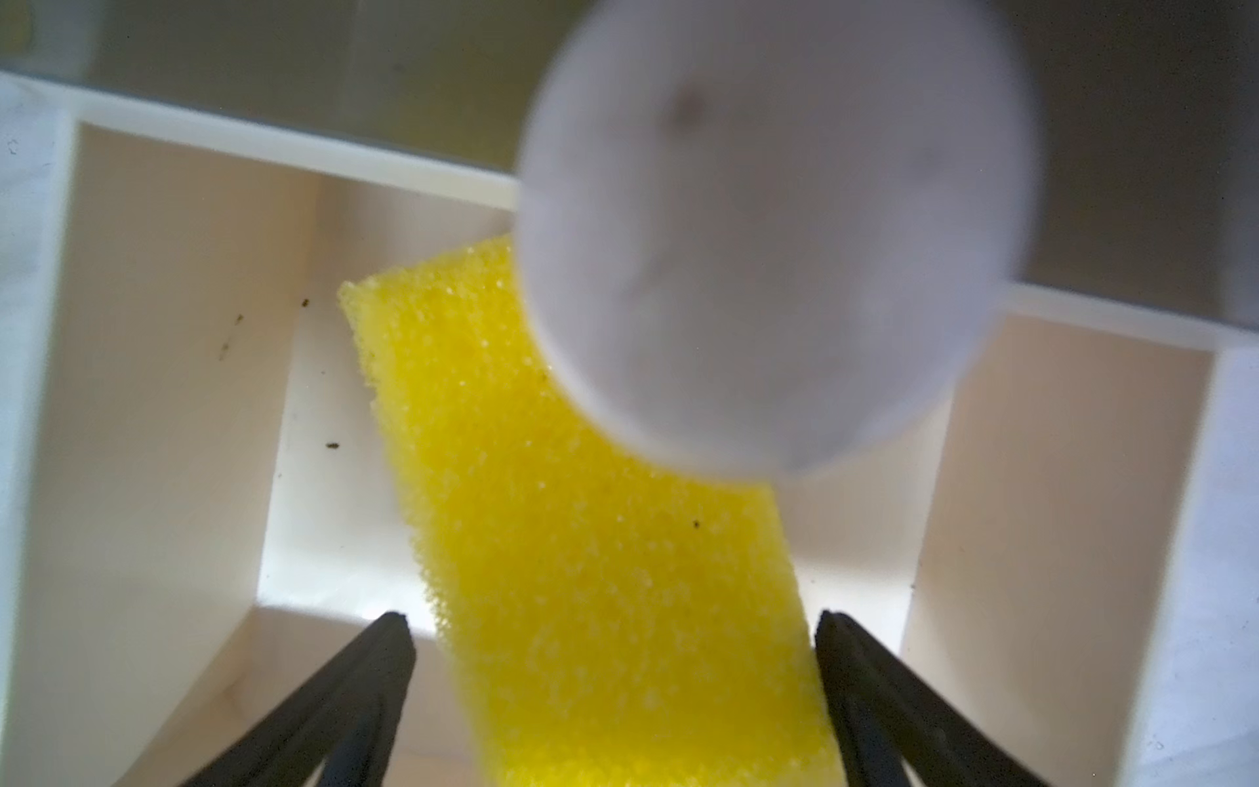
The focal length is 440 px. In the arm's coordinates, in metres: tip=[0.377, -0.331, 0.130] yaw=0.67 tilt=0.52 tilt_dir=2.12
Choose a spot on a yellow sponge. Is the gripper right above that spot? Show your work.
Yellow sponge: at (610, 575)
Spot straight below the gripper: (619, 636)
Error right in the image ≈ -0.003 m
Error up in the image ≈ 0.017 m
Image right, in the arm's axes = (cos(yaw), sin(yaw)) = (cos(0.67), sin(0.67)) = (0.784, 0.621)
Image up, in the arm's axes = (-sin(yaw), cos(yaw)) = (-0.621, 0.784)
Move = error right × image right + error up × image up = -0.003 × (0.784, 0.621) + 0.017 × (-0.621, 0.784) = (-0.013, 0.011) m
Goal = tip + move = (0.377, -0.331) + (-0.013, 0.011) = (0.364, -0.320) m
Distance to move = √((-0.013)² + 0.011²) = 0.017 m
Lined up (within 0.02 m)? 0.017 < 0.02, so yes
